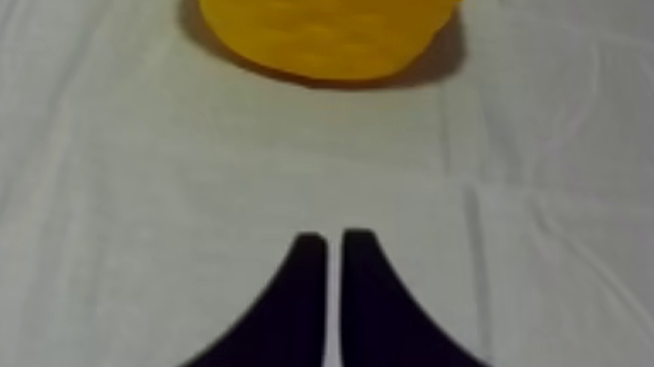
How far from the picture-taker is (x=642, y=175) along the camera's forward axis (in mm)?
379

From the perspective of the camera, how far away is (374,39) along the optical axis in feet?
1.137

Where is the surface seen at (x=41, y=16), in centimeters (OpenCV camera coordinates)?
(-18.0, -10.2, 37.7)

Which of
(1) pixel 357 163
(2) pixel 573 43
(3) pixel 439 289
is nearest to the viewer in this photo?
(3) pixel 439 289

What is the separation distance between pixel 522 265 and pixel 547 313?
0.095 ft

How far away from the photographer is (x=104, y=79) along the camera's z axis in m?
0.354

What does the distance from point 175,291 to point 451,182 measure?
0.512 ft

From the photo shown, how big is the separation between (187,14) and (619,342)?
31.4 centimetres

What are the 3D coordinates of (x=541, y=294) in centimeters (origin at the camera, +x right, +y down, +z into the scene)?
(10.6, 5.7, 31.4)

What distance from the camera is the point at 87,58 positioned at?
0.361 meters

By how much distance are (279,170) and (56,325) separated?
136 millimetres

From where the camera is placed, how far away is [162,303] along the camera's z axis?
279 mm

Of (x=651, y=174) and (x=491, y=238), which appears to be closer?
(x=491, y=238)

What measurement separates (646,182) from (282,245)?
0.756ft

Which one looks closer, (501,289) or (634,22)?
(501,289)

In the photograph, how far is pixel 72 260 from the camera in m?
0.282

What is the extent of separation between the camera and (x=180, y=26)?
39.1cm

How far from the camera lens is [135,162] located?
0.323m

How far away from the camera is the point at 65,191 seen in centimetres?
30.4

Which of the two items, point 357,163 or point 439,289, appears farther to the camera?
point 357,163

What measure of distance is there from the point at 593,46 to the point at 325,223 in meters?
0.269

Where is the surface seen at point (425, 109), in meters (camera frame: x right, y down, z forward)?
(0.057, -0.043, 0.382)

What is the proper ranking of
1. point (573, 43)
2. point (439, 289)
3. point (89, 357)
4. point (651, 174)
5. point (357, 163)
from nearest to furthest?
point (89, 357), point (439, 289), point (357, 163), point (651, 174), point (573, 43)
